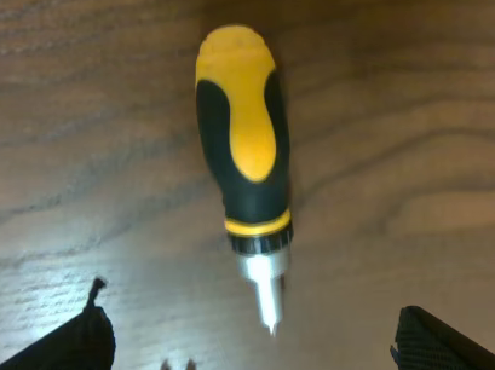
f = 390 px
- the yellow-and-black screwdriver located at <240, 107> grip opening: 2.3 cm.
